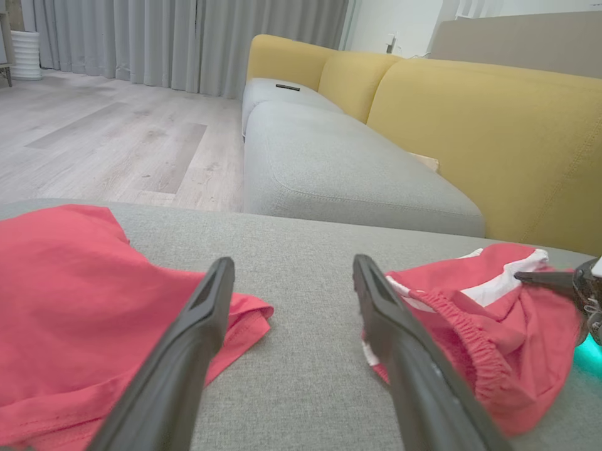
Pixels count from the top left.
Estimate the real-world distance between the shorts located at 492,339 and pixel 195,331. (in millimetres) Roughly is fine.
187
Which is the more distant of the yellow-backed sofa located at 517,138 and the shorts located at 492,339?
yellow-backed sofa
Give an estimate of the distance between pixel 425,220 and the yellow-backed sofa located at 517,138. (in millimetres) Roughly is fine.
327
